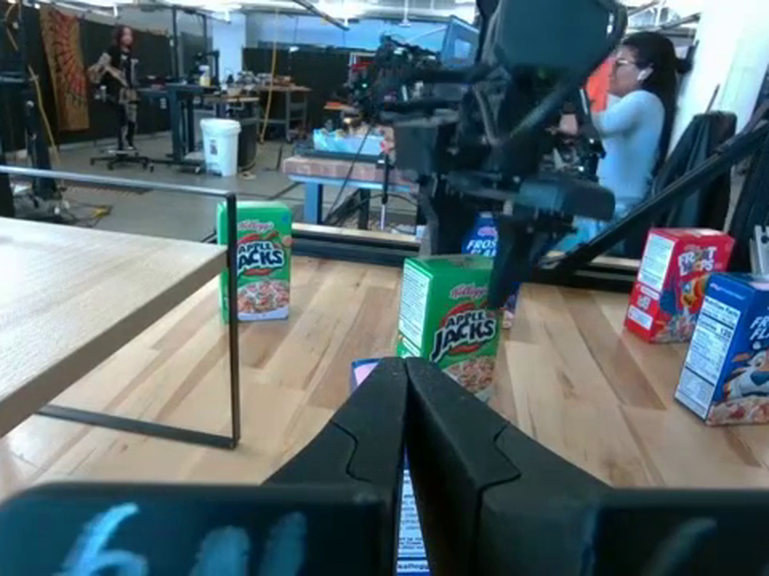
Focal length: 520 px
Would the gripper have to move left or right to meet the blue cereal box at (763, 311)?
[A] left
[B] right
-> [B]
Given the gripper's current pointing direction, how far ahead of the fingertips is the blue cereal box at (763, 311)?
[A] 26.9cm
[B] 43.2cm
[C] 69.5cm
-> [A]
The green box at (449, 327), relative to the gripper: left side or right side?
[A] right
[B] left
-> [A]
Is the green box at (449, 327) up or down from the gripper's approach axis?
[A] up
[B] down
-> [B]
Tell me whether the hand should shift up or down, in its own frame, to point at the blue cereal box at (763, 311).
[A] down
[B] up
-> [A]
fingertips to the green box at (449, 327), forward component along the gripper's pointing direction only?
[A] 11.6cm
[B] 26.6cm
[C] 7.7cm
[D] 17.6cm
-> [B]
